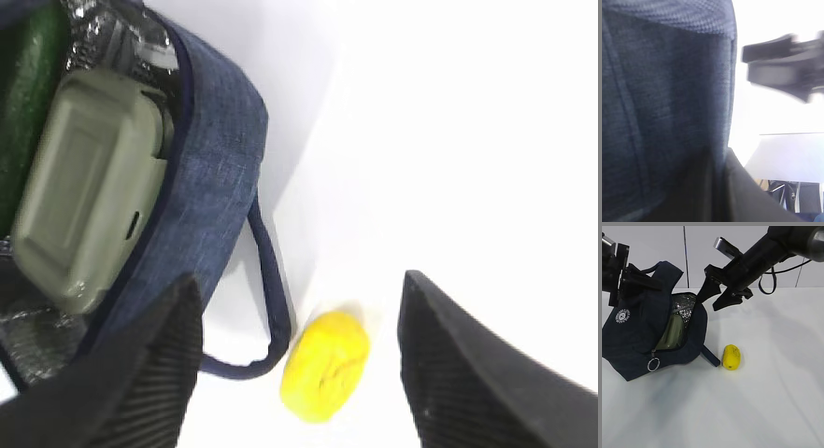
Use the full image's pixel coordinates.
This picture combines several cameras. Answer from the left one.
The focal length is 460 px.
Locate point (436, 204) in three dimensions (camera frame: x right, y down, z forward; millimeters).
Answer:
(70, -2, 238)

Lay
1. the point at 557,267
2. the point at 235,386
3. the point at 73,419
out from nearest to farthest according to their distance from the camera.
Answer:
the point at 73,419, the point at 557,267, the point at 235,386

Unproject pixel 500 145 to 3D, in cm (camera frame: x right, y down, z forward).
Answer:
(9.4, -2.9, 21.8)

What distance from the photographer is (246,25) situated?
1.069ft

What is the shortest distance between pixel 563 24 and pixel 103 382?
0.222 meters

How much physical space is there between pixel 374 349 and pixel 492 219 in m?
0.099

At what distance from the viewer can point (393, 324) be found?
0.254m

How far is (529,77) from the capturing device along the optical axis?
21.1cm

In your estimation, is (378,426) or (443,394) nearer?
(443,394)

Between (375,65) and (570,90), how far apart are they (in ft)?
0.331

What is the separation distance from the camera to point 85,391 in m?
0.070

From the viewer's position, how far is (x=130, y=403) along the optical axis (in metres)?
0.075

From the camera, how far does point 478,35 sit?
0.226 meters

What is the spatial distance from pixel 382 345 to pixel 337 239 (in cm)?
6.5

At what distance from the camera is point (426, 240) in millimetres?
242

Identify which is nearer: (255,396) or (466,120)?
(466,120)

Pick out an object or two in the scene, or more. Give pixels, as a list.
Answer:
- lemon [327,367]
- dark green cucumber [28,84]

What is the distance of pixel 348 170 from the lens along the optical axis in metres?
0.273
